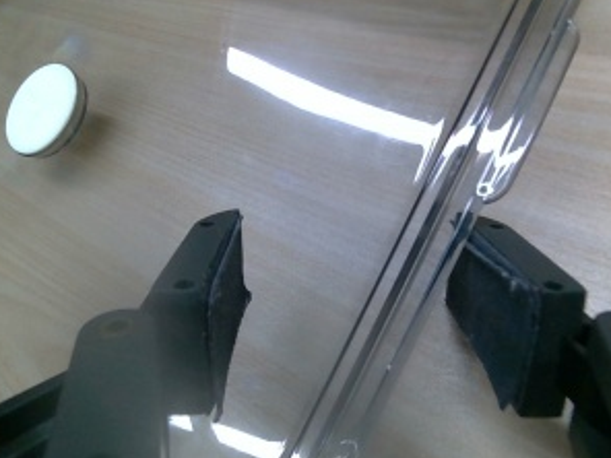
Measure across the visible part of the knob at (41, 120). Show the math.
True size ≈ 3.6 cm
Endpoints: (24, 156), (68, 69)
Size in the image = √((68 − 24)² + (156 − 69)²) = 97 px
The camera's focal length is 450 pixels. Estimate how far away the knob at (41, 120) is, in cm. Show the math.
Depth = focal length × true size / size in the image = 450 × 3.6 / 97 = 16.7 cm
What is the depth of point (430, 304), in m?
0.110
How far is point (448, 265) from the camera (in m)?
0.112
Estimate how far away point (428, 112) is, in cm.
13.2
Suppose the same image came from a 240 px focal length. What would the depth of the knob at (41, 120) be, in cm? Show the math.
Depth = focal length × true size / size in the image = 240 × 3.6 / 97 = 8.9 cm
